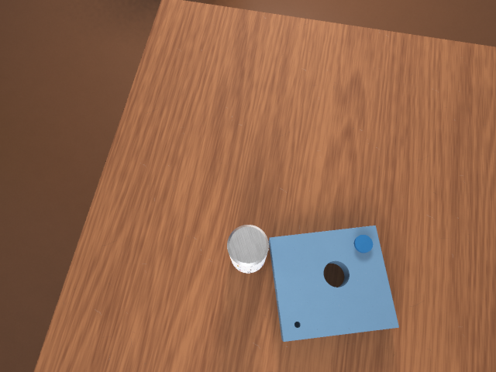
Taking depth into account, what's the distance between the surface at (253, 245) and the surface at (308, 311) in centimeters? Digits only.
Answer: 16.1
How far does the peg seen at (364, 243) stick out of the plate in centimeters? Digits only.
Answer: 0.7
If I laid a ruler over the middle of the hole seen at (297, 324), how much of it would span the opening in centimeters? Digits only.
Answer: 1.0
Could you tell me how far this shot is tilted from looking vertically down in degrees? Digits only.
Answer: 19
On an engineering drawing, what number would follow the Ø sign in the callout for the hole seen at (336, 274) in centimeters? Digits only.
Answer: 4.5
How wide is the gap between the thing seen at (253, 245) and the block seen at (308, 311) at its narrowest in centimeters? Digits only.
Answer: 0.9
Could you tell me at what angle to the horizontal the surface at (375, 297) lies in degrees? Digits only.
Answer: 0
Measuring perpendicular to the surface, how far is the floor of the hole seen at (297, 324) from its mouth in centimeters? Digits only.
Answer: 1.2
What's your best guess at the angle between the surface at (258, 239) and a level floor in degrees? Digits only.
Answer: 0
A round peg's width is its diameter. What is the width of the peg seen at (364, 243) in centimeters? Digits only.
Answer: 3.2
